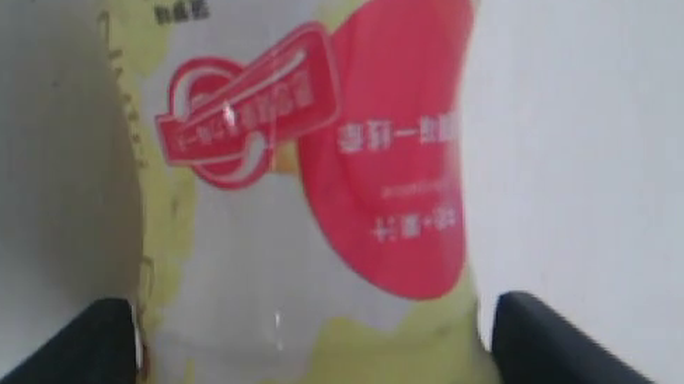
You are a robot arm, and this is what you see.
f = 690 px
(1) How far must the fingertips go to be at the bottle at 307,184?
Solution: The bottle at 307,184 sits 3.9 cm from the gripper's fingertips.
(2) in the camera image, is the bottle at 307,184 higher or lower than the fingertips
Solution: In the camera image, the bottle at 307,184 appears higher than the fingertips.
